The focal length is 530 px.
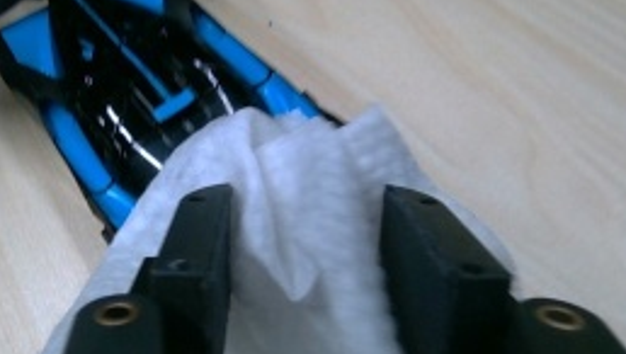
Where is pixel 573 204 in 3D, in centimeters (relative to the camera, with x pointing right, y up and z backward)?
(7.0, -0.8, -15.1)

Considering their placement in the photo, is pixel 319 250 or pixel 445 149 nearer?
pixel 319 250

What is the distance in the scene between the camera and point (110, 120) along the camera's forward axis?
0.144 m

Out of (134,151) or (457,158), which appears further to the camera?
(457,158)

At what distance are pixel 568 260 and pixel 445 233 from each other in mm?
80

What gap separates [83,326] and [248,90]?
0.100 metres

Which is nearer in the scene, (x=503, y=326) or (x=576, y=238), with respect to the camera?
(x=503, y=326)

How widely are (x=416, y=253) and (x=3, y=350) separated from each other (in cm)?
11.9

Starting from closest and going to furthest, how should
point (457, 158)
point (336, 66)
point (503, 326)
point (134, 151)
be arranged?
point (503, 326)
point (134, 151)
point (457, 158)
point (336, 66)

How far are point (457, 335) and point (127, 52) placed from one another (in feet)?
0.412

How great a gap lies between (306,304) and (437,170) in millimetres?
87

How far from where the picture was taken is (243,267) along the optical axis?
84mm

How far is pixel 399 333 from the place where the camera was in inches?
3.36

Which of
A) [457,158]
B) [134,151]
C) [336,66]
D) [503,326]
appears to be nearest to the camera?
[503,326]

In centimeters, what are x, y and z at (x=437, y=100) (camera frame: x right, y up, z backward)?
(3.9, 2.4, -17.3)

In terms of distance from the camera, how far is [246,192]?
9.3 centimetres

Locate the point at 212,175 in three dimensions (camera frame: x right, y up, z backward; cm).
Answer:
(-1.9, 0.0, -9.9)

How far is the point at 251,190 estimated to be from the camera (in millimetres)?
93

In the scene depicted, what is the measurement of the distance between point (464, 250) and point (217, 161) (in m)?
0.048

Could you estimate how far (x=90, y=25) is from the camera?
0.159 meters

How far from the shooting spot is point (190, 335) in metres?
0.065

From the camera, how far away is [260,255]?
84 millimetres

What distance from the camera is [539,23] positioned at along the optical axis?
188 mm
